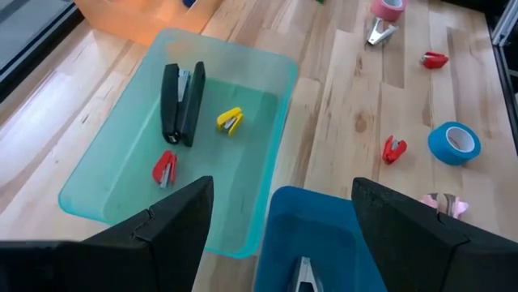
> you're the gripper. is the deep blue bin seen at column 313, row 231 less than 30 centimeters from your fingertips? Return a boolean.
true
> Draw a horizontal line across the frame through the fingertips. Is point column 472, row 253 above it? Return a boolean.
False.
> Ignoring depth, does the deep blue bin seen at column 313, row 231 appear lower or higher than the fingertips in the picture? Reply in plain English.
In the picture, the deep blue bin seen at column 313, row 231 appears lower than the fingertips.
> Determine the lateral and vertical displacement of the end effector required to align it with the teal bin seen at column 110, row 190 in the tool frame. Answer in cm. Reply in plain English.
The alignment correction needed for the teal bin seen at column 110, row 190 in gripper coordinates is 18.7 centimeters to the left and 9.5 centimeters down.
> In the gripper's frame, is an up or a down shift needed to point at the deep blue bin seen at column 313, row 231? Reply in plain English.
In the gripper's frame, pointing straight at the deep blue bin seen at column 313, row 231 requires the gripper to move down.
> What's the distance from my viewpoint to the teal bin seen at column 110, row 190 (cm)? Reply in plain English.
The range from the camera to the teal bin seen at column 110, row 190 is 30.6 centimeters.
